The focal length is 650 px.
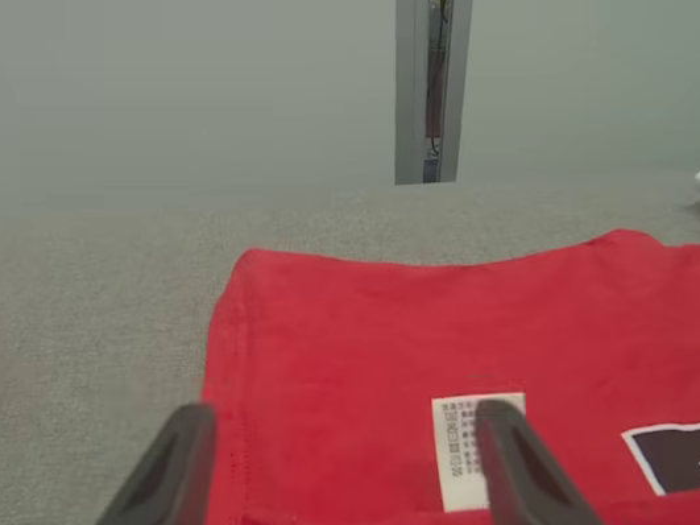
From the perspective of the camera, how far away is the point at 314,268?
10.71 inches

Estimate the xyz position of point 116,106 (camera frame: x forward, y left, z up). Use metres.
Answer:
(0.660, 0.227, 0.149)

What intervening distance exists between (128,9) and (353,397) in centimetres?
52.7

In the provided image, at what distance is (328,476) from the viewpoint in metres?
0.186

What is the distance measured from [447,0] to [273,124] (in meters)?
0.200

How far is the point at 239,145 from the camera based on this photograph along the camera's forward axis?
68.5 cm

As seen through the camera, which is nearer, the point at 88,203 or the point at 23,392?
the point at 23,392

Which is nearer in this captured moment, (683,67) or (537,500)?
(537,500)

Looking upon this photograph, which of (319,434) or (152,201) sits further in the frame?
(152,201)

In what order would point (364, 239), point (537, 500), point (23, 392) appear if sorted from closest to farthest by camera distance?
point (537, 500)
point (23, 392)
point (364, 239)

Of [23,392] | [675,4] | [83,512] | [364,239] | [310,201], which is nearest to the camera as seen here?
[83,512]

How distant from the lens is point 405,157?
0.705 m

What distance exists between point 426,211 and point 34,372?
0.220 meters

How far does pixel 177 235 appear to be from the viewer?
14.18 inches

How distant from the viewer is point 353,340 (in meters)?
0.243

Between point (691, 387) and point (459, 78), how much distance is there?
511 mm

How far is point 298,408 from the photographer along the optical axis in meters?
0.212

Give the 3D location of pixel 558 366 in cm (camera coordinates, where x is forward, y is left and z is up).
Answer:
(22.8, -7.4, -3.7)

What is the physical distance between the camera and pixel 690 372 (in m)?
0.221

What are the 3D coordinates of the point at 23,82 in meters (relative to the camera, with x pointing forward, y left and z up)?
(0.644, 0.310, 0.169)

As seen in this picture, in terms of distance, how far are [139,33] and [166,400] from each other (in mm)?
496

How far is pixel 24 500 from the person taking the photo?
189mm

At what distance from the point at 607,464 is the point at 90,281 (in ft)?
0.802
